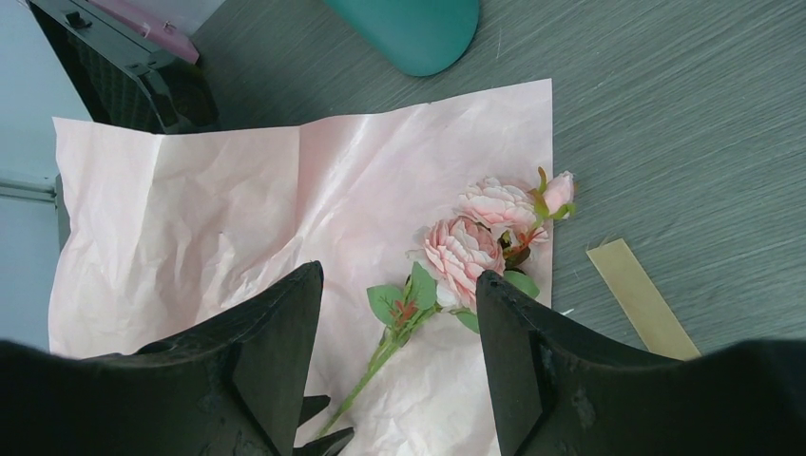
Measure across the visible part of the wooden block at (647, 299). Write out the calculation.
Physical size ≈ 2.6 cm
Edges: (627, 314), (659, 292)
Size in pixels = √((659 − 627)² + (314 − 292)²) = 39 px
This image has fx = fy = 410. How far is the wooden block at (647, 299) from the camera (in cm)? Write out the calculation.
Depth = focal length × physical size ÷ size in pixels = 410 × 2.6 ÷ 39 = 27.3 cm
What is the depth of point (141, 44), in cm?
34.1
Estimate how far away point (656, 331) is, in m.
0.278
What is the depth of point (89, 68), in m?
0.494
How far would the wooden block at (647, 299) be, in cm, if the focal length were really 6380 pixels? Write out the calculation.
Depth = focal length × physical size ÷ size in pixels = 6380 × 2.6 ÷ 39 = 425.3 cm
